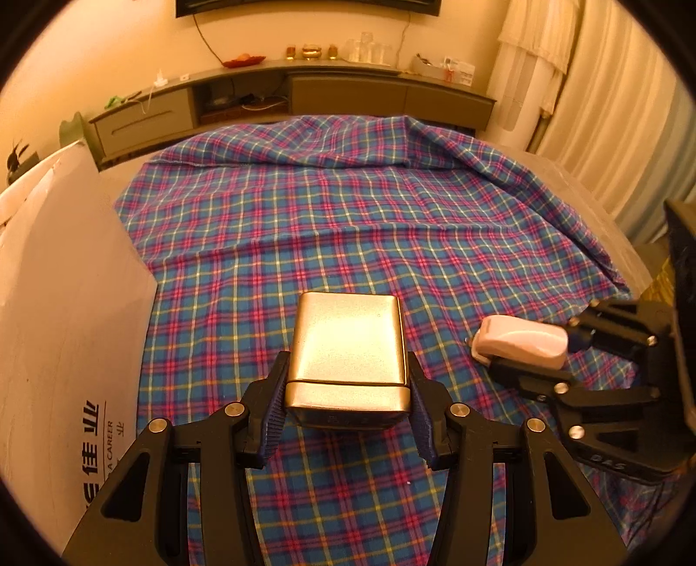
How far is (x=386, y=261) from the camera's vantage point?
189mm

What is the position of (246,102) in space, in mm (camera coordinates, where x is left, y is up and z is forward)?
(508, 963, 1082)

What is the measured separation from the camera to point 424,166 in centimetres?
27.4

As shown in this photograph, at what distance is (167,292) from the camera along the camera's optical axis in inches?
6.30

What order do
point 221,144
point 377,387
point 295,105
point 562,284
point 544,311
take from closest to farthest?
1. point 377,387
2. point 544,311
3. point 562,284
4. point 221,144
5. point 295,105

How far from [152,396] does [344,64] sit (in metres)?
1.441

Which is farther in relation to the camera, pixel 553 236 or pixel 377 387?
pixel 553 236

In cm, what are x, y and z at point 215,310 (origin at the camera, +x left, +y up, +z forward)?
(8.2, -1.4, 15.6)

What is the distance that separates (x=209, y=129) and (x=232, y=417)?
1423 mm

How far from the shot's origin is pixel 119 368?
102mm

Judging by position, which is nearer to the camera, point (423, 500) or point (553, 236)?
point (423, 500)

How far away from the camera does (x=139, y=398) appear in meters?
0.116

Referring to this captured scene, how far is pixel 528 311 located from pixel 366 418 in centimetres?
16.0

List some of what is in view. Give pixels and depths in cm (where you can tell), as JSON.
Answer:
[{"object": "long low sideboard", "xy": [286, 93]}, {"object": "plaid cloth", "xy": [348, 227], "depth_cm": 20.0}, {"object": "red dish", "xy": [244, 59]}]

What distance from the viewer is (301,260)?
185 mm

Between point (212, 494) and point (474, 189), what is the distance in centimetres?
31.9

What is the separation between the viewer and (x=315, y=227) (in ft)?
0.671

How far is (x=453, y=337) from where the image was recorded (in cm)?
15.7
